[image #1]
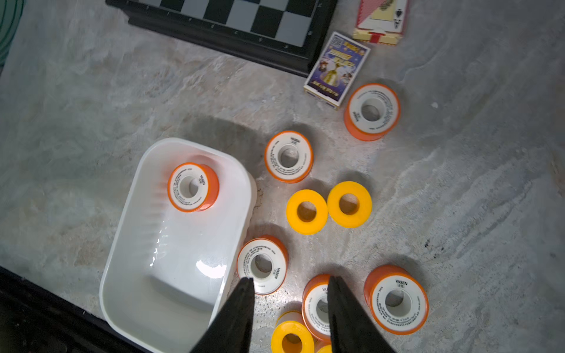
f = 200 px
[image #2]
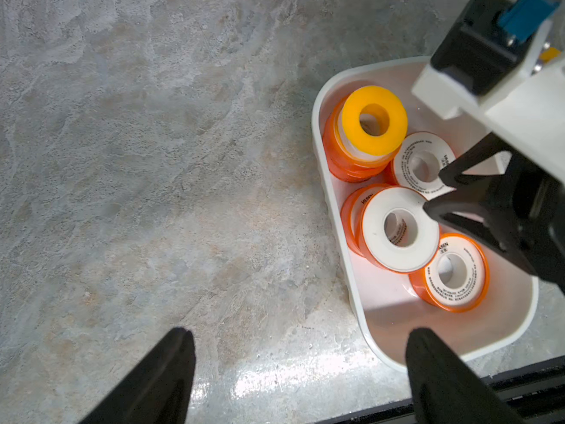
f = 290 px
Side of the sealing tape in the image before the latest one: right.
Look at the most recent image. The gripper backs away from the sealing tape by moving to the left.
